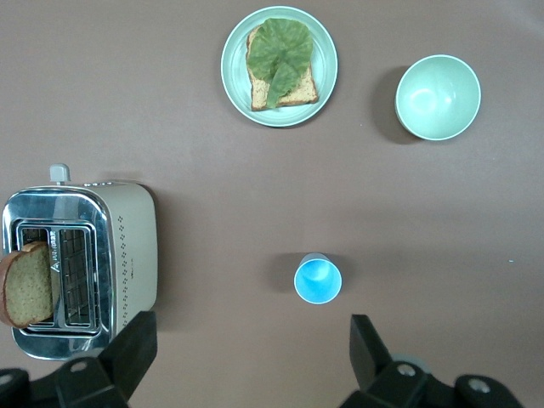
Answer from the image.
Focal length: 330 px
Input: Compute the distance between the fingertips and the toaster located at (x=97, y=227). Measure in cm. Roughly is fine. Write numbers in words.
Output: Thirty-seven centimetres.
